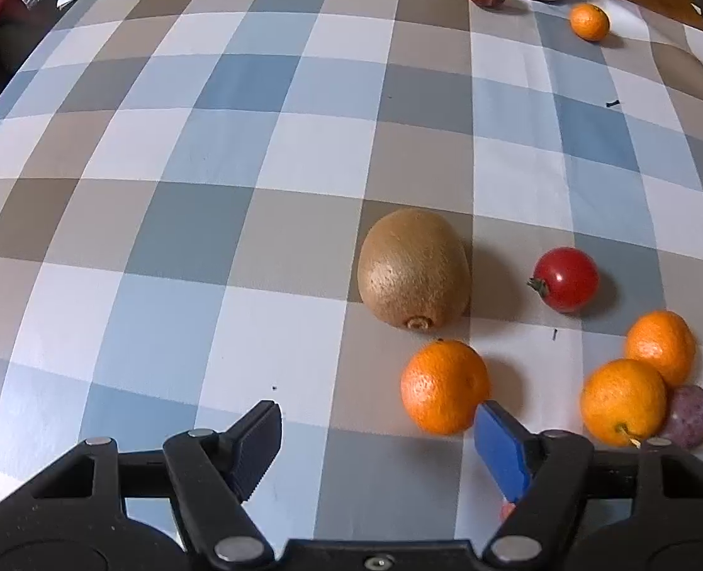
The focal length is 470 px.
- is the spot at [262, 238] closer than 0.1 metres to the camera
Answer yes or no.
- No
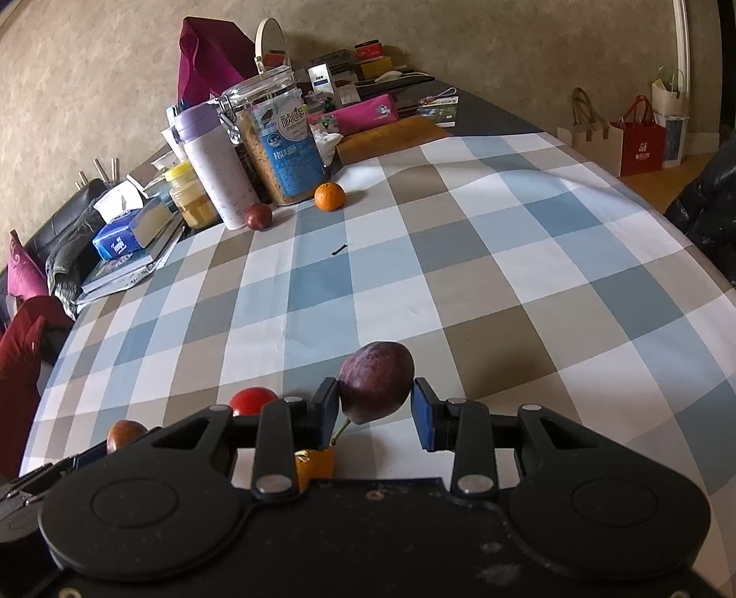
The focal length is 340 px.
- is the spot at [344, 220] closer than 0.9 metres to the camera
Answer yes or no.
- Yes
